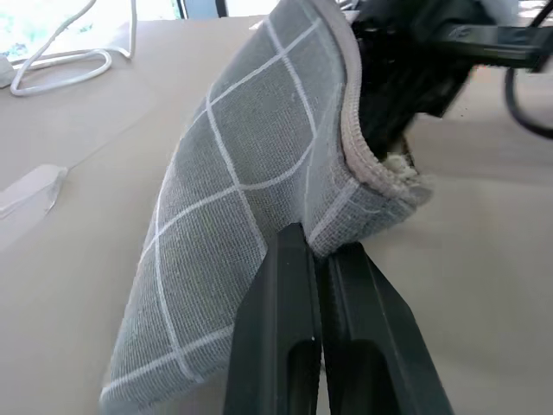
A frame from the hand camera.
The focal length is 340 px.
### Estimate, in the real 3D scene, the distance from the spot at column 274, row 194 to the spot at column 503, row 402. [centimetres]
9.1 cm.

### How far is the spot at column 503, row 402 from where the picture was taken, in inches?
3.8 in.

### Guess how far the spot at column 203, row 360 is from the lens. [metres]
0.088 m.

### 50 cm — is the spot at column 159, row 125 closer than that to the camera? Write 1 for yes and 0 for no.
1

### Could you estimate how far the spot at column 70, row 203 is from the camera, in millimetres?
211 mm.

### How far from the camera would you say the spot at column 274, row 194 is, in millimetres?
108 mm.

